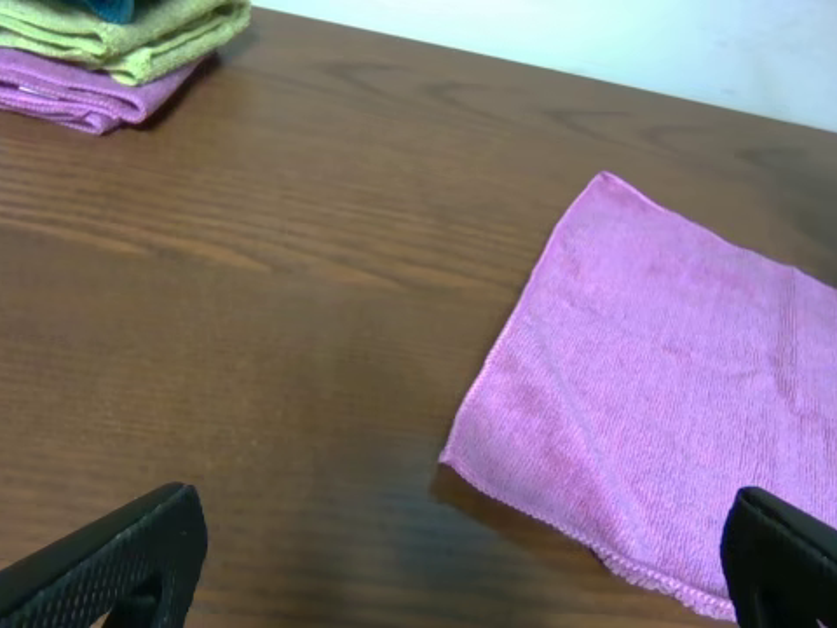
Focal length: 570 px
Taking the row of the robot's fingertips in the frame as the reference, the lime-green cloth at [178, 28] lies above it.
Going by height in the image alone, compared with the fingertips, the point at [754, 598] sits lower.
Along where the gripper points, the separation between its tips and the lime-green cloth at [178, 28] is 362 mm.
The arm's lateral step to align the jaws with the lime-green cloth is 194 mm to the left.
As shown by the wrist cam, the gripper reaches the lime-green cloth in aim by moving up.
